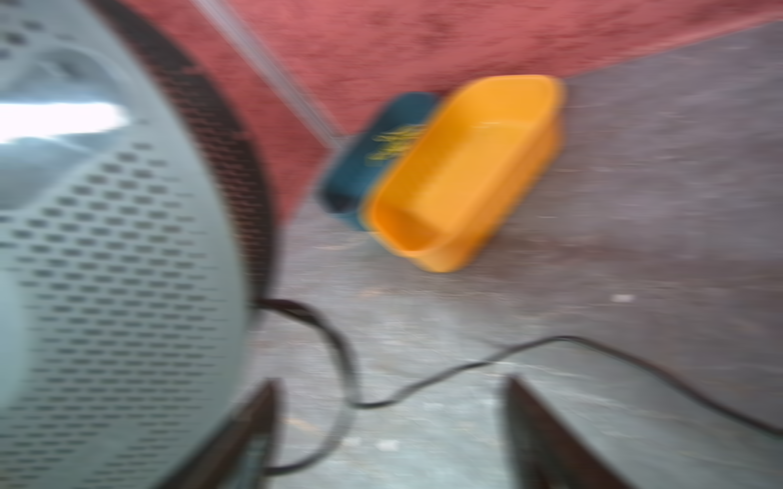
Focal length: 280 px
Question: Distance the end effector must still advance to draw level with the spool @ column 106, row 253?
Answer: 0.2 in ahead.

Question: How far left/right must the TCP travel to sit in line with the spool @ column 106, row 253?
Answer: For the spool @ column 106, row 253: 3.0 in left.

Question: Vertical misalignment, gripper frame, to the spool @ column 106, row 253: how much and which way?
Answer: You need 1.9 in up.

